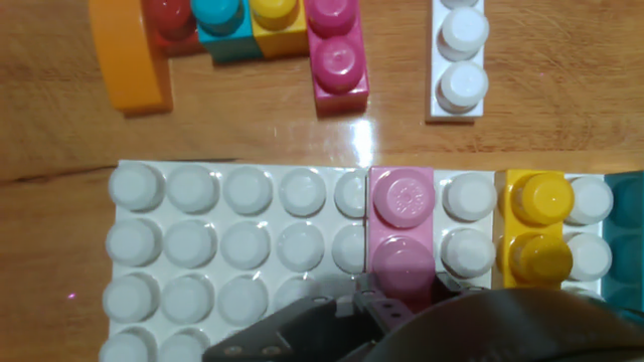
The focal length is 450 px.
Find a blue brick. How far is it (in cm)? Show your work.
Pixel: (224, 25)
Opposite edges: (199, 35), (250, 23)
Size in pixels = sqrt((250 - 199)^2 + (35 - 23)^2) = 52 px
True size ≈ 3.0 cm
Distance = focal length * true size / size in pixels = 450 * 3.0 / 52 = 26.0 cm
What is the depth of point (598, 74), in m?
0.292
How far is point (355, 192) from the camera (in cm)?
25.3
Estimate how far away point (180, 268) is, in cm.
26.3
